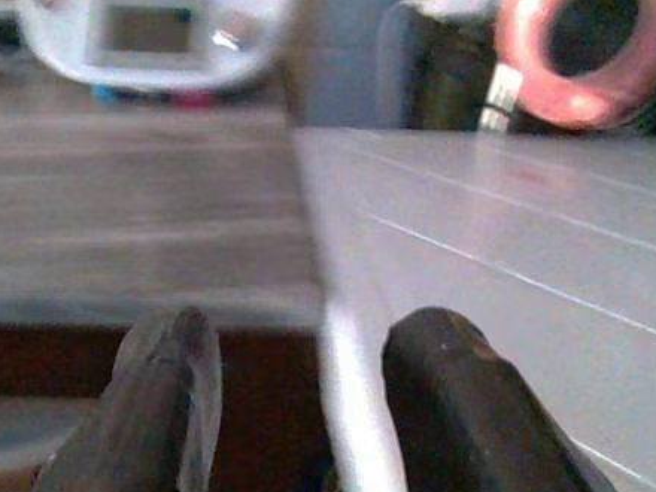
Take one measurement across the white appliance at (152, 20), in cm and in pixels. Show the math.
Physical span ≈ 27.7 cm
Opposite edges: (21, 20), (289, 20)
Apparent span = 289 − 21 = 268 px
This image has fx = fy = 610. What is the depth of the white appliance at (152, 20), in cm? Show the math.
Depth = focal length × physical span / apparent span = 610 × 27.7 / 268 = 63.0 cm
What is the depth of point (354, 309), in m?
0.304
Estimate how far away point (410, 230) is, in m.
0.388
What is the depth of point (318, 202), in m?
0.427
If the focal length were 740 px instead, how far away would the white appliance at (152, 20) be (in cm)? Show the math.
Depth = focal length × physical span / apparent span = 740 × 27.7 / 268 = 76.5 cm
